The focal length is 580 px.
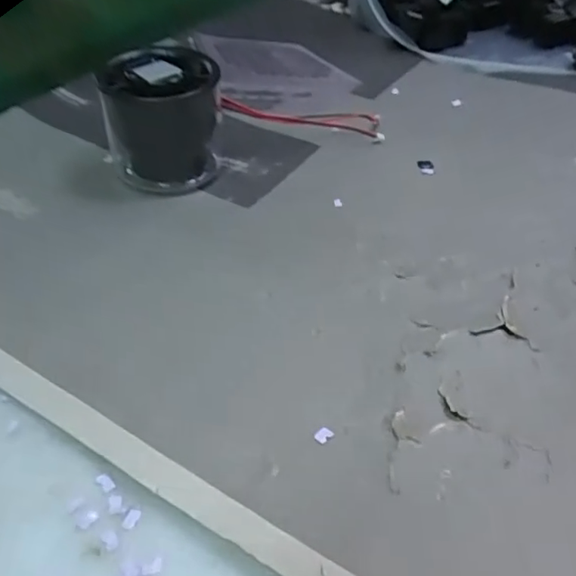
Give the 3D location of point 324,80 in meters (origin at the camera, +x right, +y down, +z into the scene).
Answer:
(0.024, -0.137, 0.386)

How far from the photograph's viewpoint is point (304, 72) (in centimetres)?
39.8

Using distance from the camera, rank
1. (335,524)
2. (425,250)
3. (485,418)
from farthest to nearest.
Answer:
1. (425,250)
2. (485,418)
3. (335,524)

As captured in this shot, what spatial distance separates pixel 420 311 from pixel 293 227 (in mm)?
76

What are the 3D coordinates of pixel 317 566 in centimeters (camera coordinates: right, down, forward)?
(0.8, 7.5, 15.8)

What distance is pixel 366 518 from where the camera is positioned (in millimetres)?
170

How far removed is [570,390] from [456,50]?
1.006ft

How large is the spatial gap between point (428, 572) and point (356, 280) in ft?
0.394

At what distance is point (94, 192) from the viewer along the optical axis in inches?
11.62

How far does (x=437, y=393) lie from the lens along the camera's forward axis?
20.3cm

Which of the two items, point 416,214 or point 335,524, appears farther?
point 416,214

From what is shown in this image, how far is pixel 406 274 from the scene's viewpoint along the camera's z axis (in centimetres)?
24.8

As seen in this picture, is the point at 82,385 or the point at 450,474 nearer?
the point at 450,474

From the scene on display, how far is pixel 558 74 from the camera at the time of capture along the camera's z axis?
395mm

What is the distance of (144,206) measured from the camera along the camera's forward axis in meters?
0.286

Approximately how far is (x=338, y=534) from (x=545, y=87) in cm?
33.2

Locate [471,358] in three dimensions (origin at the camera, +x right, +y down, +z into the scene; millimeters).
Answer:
(67, 26, 213)

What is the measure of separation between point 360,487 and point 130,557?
69 mm

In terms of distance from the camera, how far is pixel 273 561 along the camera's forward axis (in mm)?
158

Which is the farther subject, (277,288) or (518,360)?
(277,288)

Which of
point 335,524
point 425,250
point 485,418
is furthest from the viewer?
point 425,250

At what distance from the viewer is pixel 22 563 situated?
16.1cm

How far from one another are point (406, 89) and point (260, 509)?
0.292 metres
